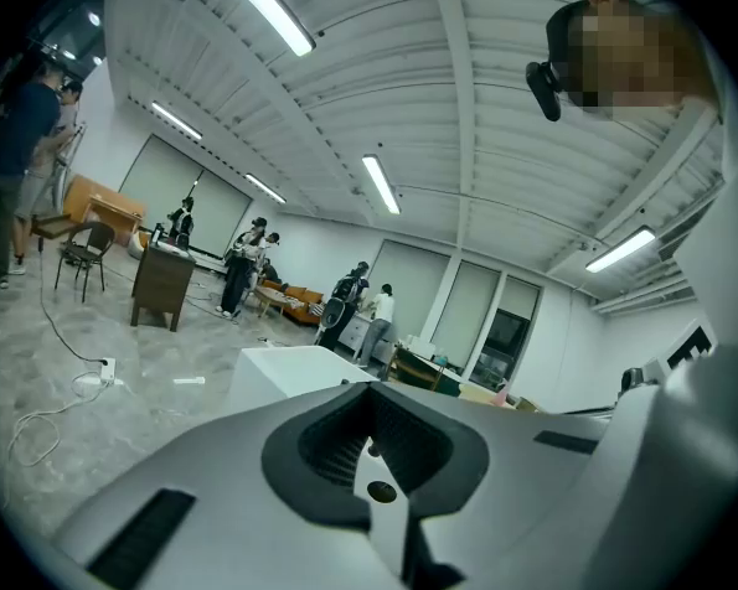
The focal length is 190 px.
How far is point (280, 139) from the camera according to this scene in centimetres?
229.8

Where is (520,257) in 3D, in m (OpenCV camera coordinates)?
(2.693, -0.667, 2.792)

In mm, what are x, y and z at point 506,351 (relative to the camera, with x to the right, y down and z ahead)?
(2468, 1012, 2867)

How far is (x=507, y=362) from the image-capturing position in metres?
2.818

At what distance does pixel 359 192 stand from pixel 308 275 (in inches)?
98.84

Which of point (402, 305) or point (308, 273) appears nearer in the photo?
point (402, 305)

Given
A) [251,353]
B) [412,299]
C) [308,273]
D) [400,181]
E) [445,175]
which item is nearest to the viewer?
[251,353]

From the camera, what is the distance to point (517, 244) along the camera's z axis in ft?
8.333

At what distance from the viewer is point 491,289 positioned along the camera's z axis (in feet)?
10.376

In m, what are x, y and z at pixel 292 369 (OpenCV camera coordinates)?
(-0.489, 0.483, 1.098)

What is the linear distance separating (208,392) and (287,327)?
217.4 cm

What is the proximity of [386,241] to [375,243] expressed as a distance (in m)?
0.255

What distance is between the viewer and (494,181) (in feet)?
5.657

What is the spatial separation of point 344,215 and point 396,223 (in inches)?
53.84

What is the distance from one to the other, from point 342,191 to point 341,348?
3006 millimetres

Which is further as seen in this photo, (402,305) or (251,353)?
(402,305)

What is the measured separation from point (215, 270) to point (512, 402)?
6.990 m

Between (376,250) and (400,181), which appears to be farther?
(376,250)

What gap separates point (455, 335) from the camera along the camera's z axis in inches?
127.34

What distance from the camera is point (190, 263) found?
1.280 meters

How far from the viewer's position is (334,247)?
14.381 ft

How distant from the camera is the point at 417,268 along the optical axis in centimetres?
372.5

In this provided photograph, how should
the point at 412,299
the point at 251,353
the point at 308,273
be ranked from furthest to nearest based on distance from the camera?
the point at 308,273 → the point at 412,299 → the point at 251,353
